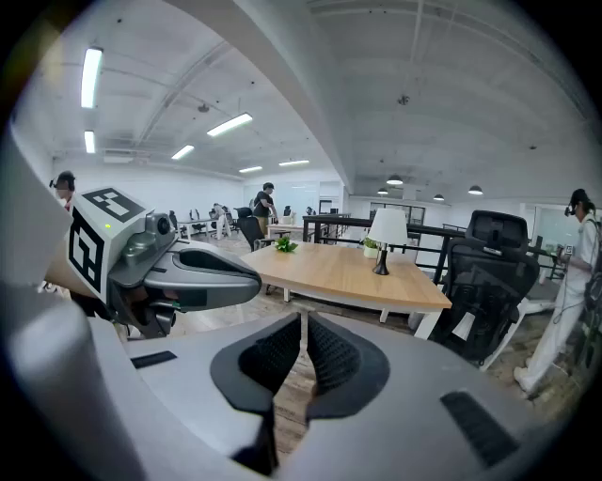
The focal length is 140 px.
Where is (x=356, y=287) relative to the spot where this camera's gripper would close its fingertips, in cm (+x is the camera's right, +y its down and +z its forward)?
(28.0, 18.0, 56.9)

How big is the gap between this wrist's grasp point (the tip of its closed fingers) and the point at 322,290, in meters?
0.619

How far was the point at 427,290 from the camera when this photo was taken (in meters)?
0.593

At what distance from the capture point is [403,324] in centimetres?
131.1

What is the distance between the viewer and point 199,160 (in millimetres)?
5520

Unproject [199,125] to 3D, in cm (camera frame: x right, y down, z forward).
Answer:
(-330.9, -372.4, 322.1)

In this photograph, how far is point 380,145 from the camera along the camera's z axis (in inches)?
165.50

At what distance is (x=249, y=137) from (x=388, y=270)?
6.149 meters

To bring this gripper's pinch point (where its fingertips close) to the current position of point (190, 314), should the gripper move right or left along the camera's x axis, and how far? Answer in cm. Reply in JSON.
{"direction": "left", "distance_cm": 141.3}

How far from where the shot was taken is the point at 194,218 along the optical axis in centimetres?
598.2

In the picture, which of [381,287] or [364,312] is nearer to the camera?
[381,287]

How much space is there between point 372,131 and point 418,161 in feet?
9.153

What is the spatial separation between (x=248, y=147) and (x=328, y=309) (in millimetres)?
6759

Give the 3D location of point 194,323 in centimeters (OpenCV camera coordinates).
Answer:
(-127.0, 97.0, 128.9)

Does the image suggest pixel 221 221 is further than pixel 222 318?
Yes

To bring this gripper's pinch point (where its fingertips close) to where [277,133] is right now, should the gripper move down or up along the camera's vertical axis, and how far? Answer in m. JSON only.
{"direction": "up", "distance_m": 3.965}

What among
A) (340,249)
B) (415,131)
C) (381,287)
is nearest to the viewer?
(381,287)

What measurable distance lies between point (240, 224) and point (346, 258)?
154.7 cm

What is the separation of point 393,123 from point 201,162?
8052 millimetres

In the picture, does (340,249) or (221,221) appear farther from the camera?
(221,221)

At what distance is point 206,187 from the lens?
248.42 inches

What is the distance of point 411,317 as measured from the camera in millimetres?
1292

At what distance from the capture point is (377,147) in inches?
173.72

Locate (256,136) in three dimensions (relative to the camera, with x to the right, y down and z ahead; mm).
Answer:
(-1750, -3935, 4527)

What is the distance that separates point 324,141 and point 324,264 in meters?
2.187

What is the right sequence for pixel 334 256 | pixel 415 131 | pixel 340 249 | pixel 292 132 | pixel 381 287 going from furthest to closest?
pixel 292 132 → pixel 415 131 → pixel 340 249 → pixel 334 256 → pixel 381 287

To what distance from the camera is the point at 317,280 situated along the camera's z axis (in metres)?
0.749
